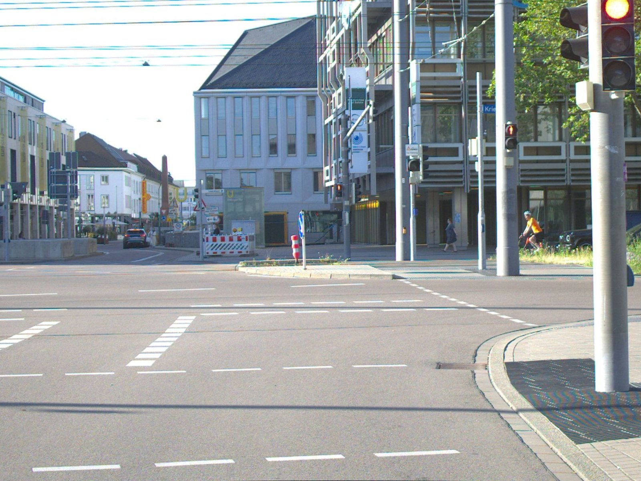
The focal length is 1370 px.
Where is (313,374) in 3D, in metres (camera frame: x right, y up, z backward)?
(-0.07, -1.25, -12.91)

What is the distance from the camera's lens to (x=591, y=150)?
6716cm

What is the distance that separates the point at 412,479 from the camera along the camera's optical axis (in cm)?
789

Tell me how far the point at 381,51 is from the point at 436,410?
57.1 m

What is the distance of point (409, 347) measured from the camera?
15408mm

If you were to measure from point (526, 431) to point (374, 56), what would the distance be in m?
60.6

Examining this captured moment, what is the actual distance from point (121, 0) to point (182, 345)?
64.0ft

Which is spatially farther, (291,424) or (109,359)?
(109,359)

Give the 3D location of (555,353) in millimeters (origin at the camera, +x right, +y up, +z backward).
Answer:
(2503, -1201, -14633)

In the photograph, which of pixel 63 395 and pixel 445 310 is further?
pixel 445 310

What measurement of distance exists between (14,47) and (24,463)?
26816 mm

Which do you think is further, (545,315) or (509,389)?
(545,315)

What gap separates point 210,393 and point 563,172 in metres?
56.5

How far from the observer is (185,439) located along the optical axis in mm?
9358

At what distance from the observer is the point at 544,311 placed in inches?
830

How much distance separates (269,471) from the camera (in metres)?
8.20

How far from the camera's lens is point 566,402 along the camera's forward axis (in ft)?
36.1

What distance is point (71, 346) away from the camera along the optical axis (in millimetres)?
15777

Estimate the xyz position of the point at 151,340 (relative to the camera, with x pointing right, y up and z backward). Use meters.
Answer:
(-2.04, -1.20, -16.56)

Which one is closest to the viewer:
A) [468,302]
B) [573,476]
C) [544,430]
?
[573,476]

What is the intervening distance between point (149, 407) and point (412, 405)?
6.87 ft

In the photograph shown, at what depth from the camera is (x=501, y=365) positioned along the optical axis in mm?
13681

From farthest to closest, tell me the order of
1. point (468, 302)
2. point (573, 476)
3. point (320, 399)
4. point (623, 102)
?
1. point (623, 102)
2. point (468, 302)
3. point (320, 399)
4. point (573, 476)
